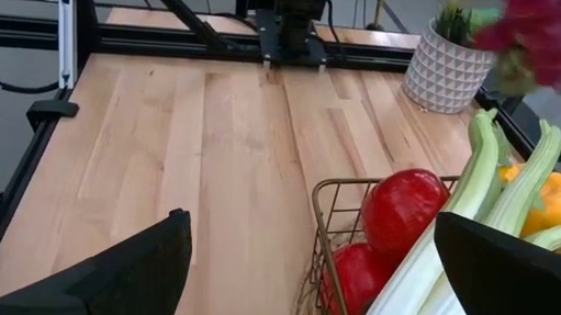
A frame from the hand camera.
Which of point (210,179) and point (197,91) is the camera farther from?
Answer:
Point (197,91)
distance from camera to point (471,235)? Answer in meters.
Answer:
0.088 m
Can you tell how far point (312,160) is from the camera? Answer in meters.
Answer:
0.503 m
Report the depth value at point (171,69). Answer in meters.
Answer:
0.614 m
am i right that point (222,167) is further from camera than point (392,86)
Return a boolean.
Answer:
False
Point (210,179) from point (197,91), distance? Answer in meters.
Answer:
0.192 m
